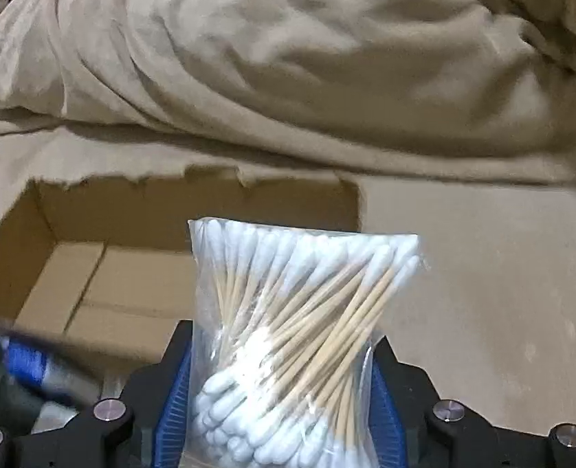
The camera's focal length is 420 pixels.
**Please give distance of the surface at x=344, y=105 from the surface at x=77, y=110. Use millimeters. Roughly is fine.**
308 millimetres.

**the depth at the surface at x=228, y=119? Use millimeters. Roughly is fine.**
357 millimetres.

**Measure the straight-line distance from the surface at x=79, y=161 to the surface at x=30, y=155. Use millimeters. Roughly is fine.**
93 millimetres.

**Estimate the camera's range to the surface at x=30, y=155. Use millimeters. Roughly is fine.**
446 millimetres.

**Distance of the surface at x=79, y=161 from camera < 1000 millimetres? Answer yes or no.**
Yes.

